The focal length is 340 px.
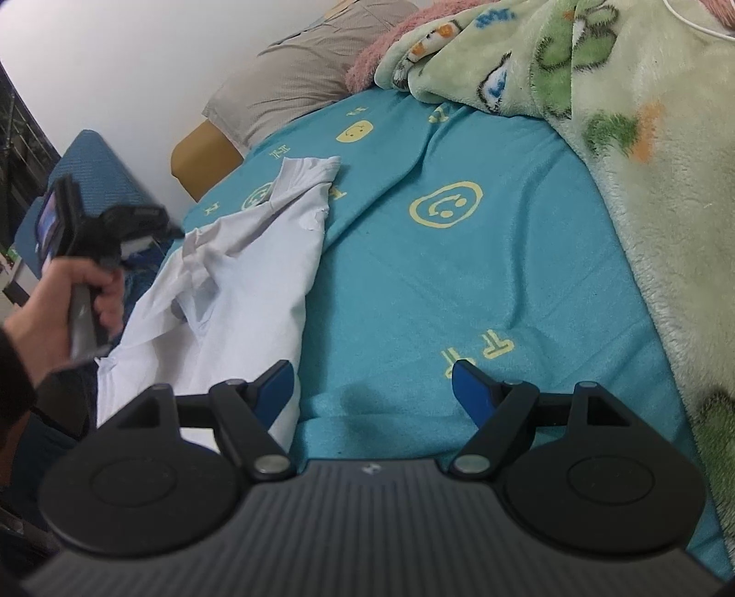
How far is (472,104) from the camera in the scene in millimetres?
390

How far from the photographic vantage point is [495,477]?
2.10 inches

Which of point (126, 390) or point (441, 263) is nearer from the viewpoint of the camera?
point (441, 263)

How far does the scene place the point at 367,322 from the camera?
0.244 m

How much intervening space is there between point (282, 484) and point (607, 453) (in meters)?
0.060

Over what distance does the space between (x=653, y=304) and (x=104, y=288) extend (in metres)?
0.417

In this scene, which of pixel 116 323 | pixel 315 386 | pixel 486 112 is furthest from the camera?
pixel 486 112

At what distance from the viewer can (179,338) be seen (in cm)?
35.2

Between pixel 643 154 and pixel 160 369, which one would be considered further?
pixel 160 369

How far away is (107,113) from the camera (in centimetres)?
84.8

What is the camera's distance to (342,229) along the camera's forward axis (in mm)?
338

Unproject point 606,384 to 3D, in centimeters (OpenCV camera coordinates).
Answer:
(11.4, 4.9, 13.5)

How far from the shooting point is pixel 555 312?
18.7 cm

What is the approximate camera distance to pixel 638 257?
0.147 m

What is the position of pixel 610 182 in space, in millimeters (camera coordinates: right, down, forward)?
(150, -66, 172)

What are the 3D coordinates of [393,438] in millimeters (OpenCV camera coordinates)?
(10, 75, 156)

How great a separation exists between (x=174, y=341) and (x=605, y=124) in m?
0.466

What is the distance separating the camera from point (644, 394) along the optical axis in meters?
0.124

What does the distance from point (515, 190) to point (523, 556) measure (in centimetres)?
28.1

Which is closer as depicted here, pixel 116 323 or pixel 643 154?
pixel 643 154

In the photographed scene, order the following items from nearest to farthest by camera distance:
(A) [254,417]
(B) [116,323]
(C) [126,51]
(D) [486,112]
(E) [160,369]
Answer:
(A) [254,417] < (B) [116,323] < (E) [160,369] < (D) [486,112] < (C) [126,51]

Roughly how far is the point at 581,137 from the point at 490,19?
30.4 cm

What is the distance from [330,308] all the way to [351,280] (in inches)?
1.25
